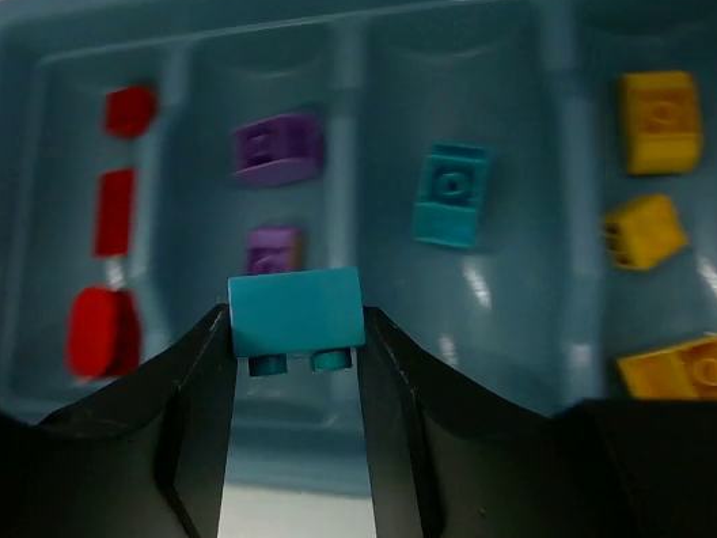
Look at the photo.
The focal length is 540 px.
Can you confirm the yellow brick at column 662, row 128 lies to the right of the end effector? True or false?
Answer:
true
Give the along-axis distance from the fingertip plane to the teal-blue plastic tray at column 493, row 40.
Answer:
24.3 centimetres
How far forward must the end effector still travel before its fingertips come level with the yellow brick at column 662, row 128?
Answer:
16.7 centimetres
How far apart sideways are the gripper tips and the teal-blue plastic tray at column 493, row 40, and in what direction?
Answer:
right by 12.5 centimetres
